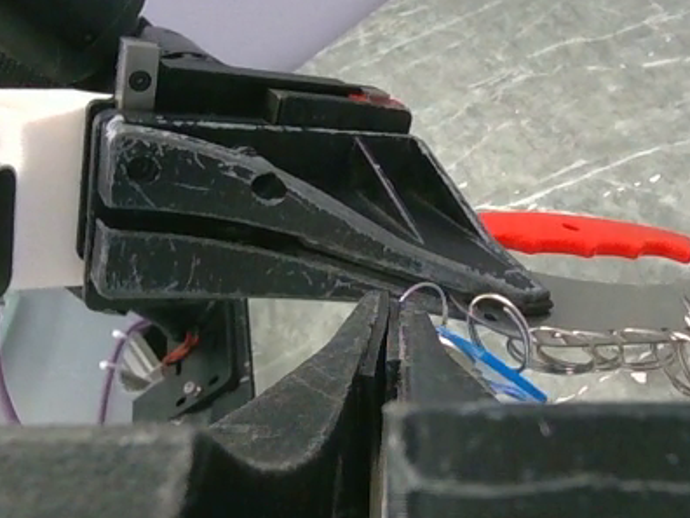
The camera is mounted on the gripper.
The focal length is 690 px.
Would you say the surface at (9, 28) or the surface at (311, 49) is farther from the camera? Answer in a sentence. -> Of the surface at (9, 28) and the surface at (311, 49), the more distant from the viewpoint is the surface at (311, 49).
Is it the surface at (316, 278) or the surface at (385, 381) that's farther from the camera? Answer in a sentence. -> Between the surface at (316, 278) and the surface at (385, 381), the object deeper in the scene is the surface at (316, 278).
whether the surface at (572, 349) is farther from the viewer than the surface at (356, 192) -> No
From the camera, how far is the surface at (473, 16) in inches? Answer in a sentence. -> From where the picture was taken, the surface at (473, 16) is about 24.1 in away.
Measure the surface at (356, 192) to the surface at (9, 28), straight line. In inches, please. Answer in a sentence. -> Taking depth into account, the surface at (356, 192) and the surface at (9, 28) are 5.0 in apart.
